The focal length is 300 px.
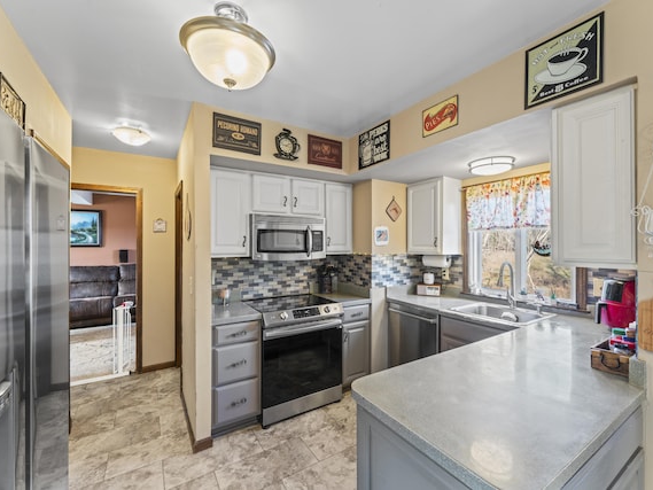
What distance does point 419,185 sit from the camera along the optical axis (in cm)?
314

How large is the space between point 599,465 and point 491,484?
52cm

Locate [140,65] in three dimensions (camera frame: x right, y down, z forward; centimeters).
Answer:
(-107, -103, 173)

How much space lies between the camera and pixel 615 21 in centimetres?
119

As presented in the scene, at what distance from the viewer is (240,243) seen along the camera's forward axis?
2578 millimetres

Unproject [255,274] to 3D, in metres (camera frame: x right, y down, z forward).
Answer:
(-0.74, 0.31, 3.12)

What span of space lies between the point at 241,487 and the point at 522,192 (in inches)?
122

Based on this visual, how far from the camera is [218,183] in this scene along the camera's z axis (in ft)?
8.17

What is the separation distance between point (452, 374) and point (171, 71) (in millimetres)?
2234

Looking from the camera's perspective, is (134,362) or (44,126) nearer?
(44,126)

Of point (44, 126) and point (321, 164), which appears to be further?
point (321, 164)

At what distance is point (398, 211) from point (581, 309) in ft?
5.78

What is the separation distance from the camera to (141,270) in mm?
3429

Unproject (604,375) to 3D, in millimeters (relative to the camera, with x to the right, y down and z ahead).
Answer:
(1203, 566, 1242)

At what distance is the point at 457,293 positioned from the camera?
10.2 ft

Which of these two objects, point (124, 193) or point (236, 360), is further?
point (124, 193)

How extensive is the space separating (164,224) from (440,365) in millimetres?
3369

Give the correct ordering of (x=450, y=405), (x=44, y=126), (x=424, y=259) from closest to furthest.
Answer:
(x=450, y=405), (x=44, y=126), (x=424, y=259)

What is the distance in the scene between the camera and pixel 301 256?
9.27 ft

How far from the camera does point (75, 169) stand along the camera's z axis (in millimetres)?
3135

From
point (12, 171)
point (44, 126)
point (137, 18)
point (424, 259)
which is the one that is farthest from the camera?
point (424, 259)

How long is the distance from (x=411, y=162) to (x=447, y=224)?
88 cm

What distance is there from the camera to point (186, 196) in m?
2.60
